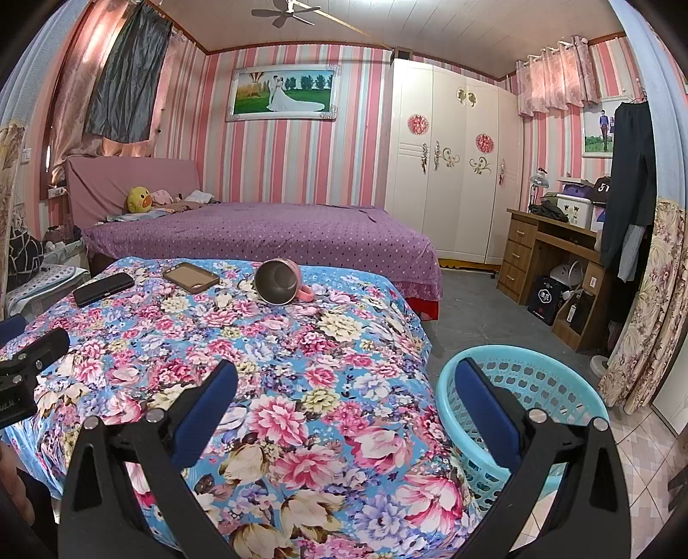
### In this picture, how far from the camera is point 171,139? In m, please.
Approximately 2.12 meters.

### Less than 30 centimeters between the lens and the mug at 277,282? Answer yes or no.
No.

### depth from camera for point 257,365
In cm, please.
Approximately 29 centimeters.

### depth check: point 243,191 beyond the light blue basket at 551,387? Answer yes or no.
Yes.

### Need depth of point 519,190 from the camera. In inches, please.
Approximately 92 inches.

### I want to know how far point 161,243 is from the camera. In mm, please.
Approximately 1084 millimeters.

